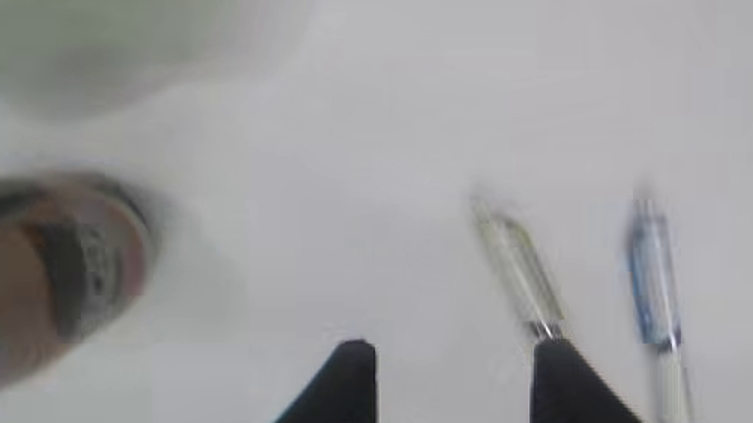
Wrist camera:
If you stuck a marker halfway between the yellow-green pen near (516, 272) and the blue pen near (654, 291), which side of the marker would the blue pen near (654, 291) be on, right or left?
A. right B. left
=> A
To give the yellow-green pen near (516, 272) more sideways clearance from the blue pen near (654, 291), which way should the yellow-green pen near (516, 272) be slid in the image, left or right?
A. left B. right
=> A
